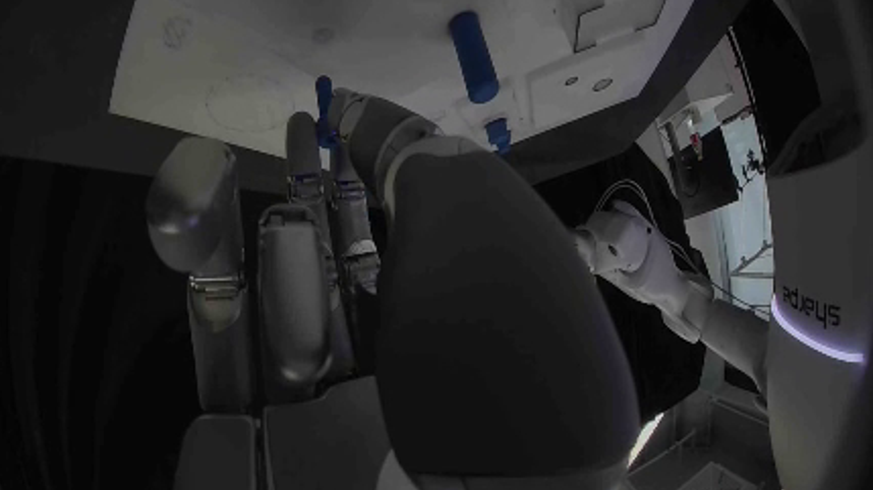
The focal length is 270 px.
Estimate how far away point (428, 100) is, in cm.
21.9
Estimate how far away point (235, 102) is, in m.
0.156
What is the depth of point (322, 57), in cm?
13.1
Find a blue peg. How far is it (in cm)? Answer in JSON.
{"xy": [473, 55], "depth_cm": 12.0}
